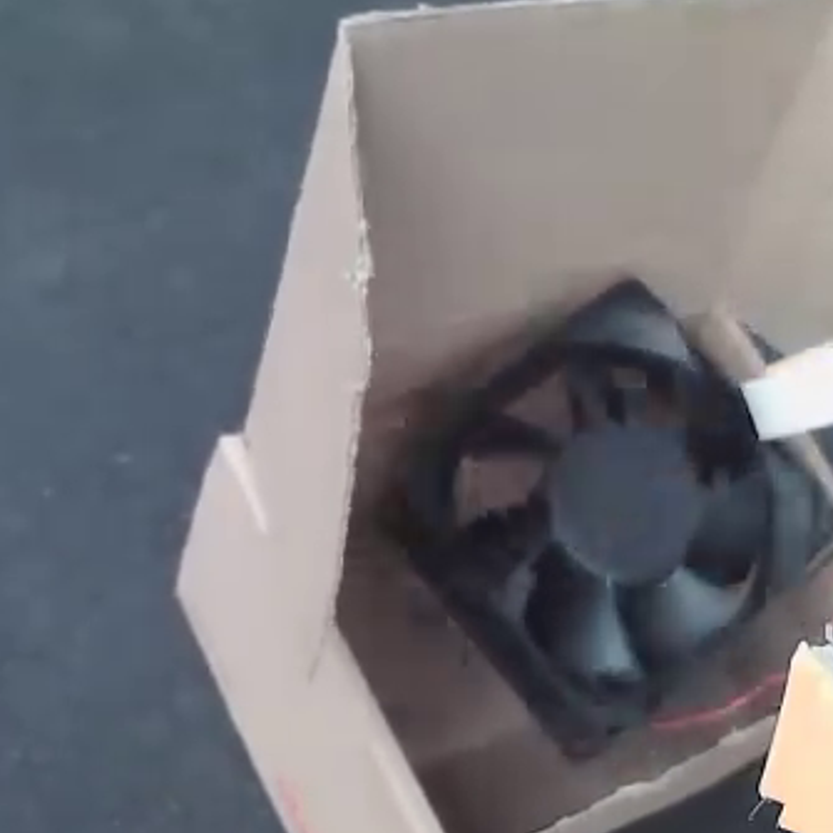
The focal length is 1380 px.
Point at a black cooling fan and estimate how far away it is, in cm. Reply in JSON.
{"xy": [660, 525], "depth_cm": 35.0}
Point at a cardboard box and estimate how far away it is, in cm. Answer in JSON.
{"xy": [476, 234], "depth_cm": 34.3}
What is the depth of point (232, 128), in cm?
54.1
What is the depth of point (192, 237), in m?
0.506
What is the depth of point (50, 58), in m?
0.540
